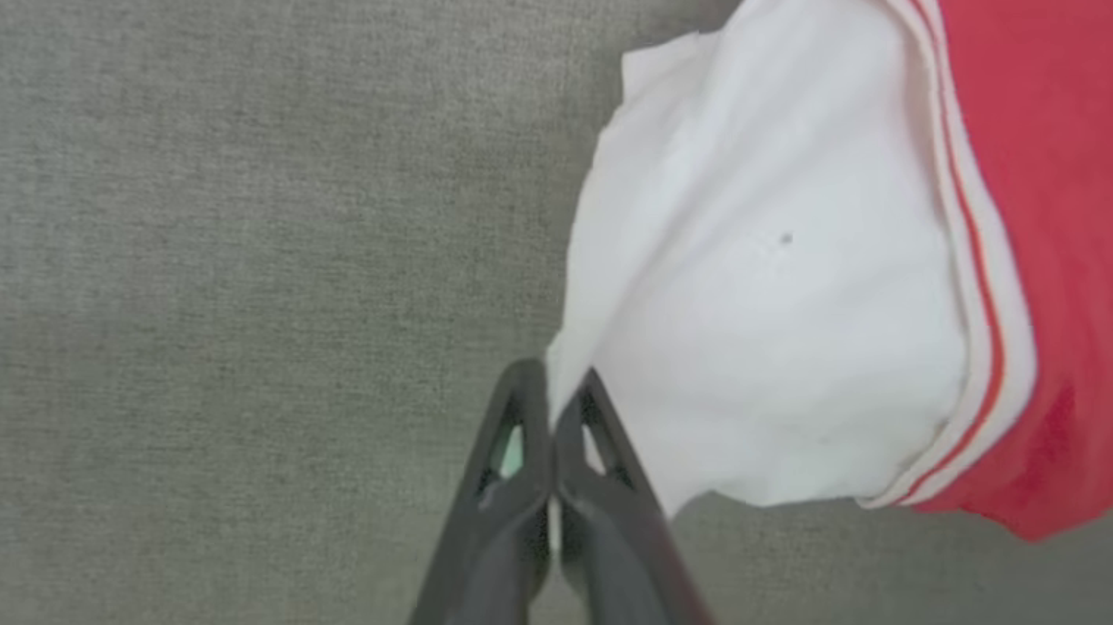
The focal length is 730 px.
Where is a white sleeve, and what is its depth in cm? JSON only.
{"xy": [764, 314], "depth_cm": 14.0}
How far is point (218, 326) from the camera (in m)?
0.165
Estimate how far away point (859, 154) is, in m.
0.156
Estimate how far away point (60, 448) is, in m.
0.163
